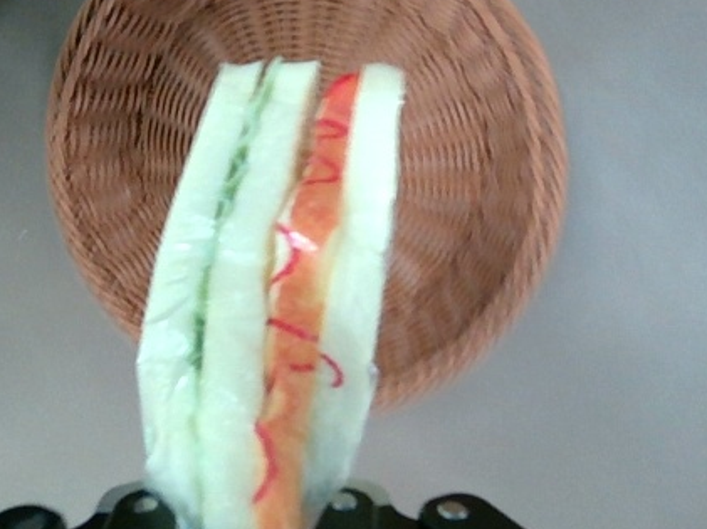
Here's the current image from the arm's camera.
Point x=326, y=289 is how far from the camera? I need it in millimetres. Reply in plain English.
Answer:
Relative to the camera, point x=326, y=289 sits at a depth of 137 millimetres.
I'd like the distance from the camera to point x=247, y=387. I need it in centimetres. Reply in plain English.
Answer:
The estimated depth of point x=247, y=387 from the camera is 12.4 centimetres.
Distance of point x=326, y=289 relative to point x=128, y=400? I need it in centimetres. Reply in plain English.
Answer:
Measured in 3D, the distance from point x=128, y=400 to point x=326, y=289 is 40.1 centimetres.
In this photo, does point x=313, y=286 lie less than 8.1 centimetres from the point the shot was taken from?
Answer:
No.
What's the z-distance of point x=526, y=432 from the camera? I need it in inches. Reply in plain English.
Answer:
Measured from the camera, point x=526, y=432 is 17.9 inches away.
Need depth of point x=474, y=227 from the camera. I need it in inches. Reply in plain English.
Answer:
Point x=474, y=227 lies at roughly 15.3 inches from the camera.
